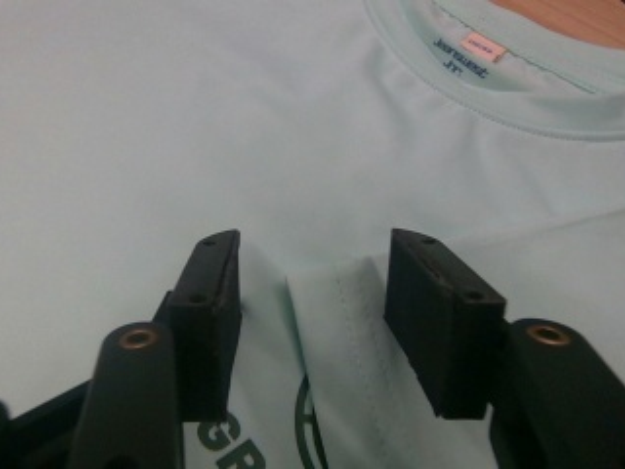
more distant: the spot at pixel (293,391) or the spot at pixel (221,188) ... The spot at pixel (221,188).
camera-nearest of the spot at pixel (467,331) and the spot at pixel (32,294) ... The spot at pixel (467,331).
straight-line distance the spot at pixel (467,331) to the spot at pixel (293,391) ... 0.051m.
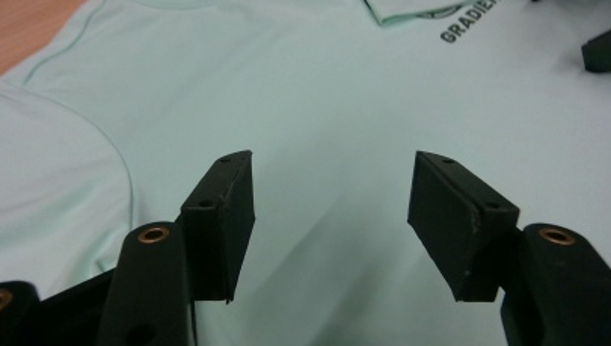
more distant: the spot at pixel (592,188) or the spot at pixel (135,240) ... The spot at pixel (592,188).
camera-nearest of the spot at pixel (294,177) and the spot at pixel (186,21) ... The spot at pixel (294,177).
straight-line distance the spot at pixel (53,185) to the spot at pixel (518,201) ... 0.206m.
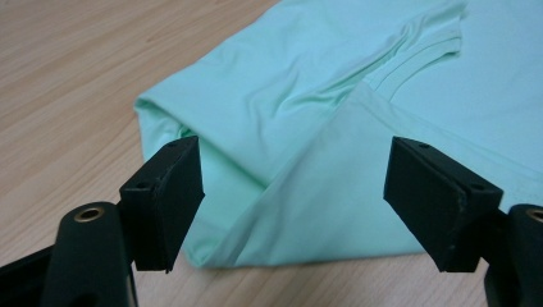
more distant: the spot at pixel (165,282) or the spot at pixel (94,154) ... The spot at pixel (94,154).
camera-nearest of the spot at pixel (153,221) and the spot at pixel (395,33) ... The spot at pixel (153,221).
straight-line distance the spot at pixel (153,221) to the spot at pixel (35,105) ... 0.209m.
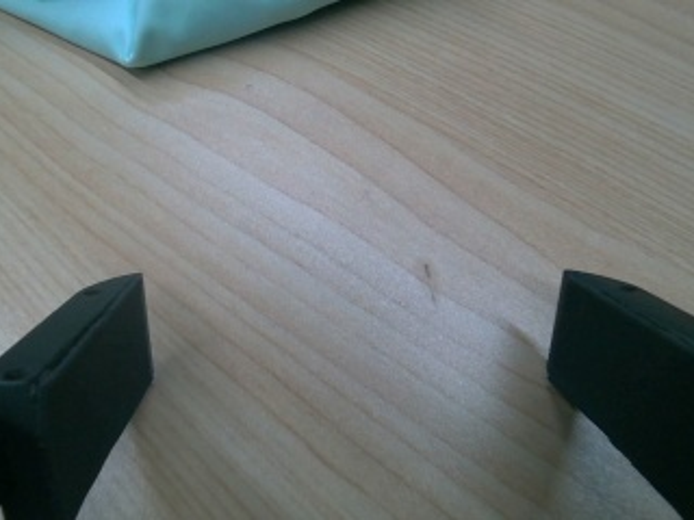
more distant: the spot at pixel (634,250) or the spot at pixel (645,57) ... The spot at pixel (645,57).
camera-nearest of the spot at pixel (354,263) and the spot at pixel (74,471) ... The spot at pixel (74,471).
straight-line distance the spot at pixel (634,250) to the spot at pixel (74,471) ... 0.126m.
